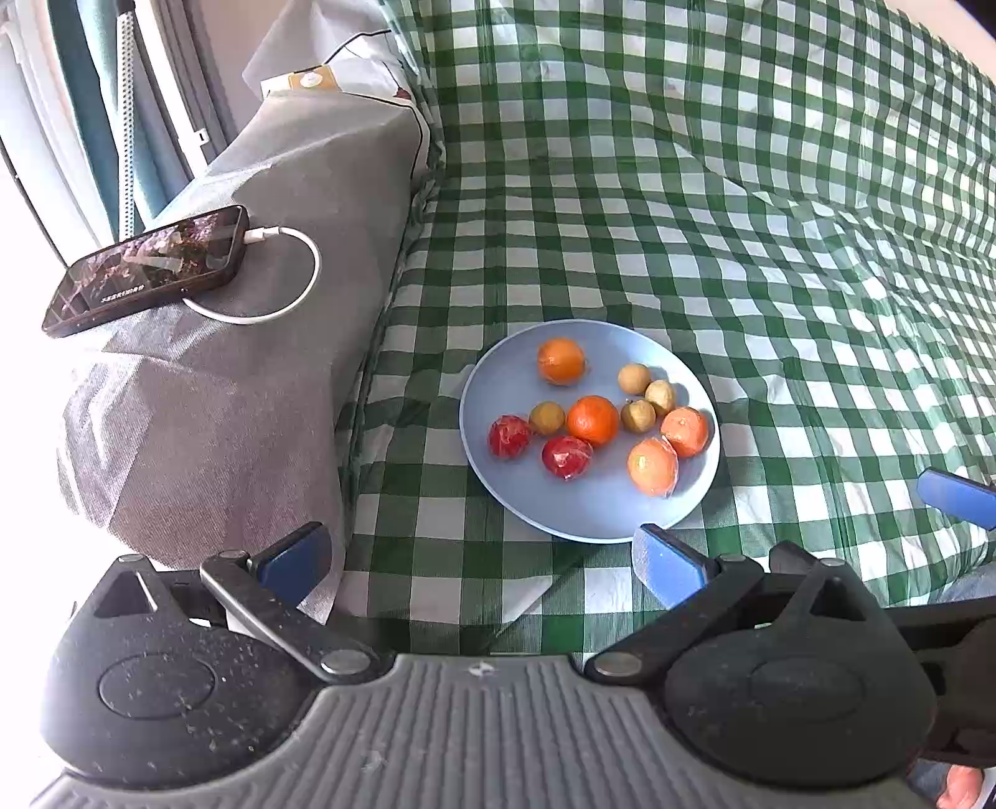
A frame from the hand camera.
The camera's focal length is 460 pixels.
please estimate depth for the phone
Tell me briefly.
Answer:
225mm, roughly.
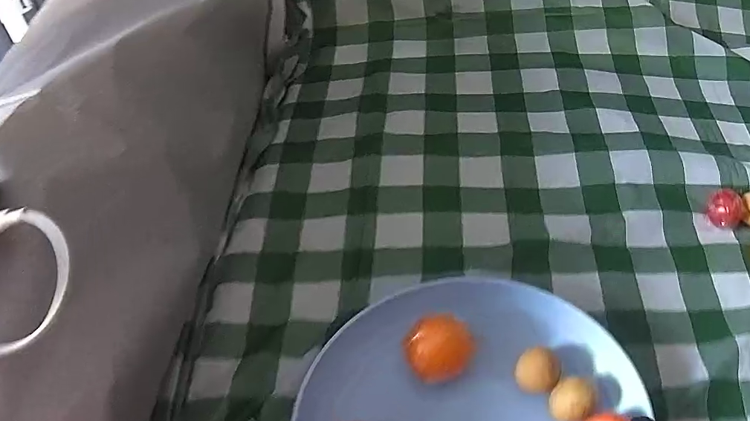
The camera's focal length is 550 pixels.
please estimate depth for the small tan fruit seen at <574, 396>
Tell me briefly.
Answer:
295mm, roughly.
